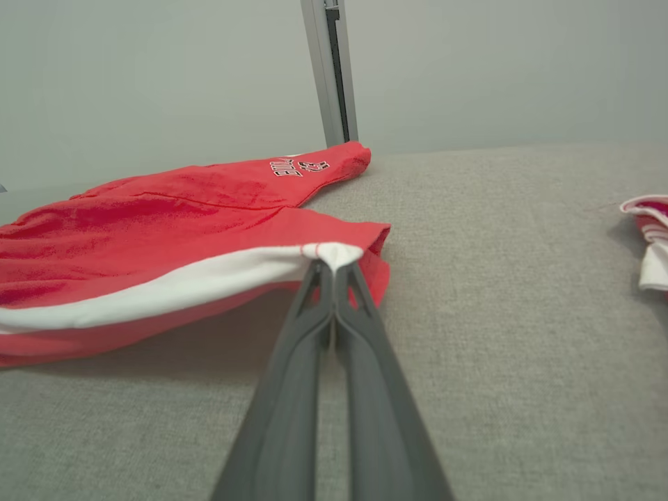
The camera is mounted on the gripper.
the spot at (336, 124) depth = 652 mm
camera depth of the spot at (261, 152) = 703 mm
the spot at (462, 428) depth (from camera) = 141 mm
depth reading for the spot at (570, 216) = 236 mm
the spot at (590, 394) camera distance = 143 mm
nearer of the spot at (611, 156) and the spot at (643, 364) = The spot at (643, 364)
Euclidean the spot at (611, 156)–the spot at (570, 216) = 127 mm
